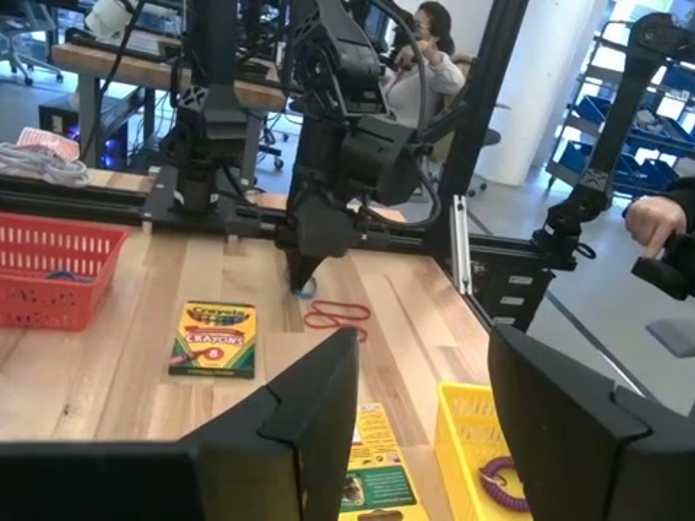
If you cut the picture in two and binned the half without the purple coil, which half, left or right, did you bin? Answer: left
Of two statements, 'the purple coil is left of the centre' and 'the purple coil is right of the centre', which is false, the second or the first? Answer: the first
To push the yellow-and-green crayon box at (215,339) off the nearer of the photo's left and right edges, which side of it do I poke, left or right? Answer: right
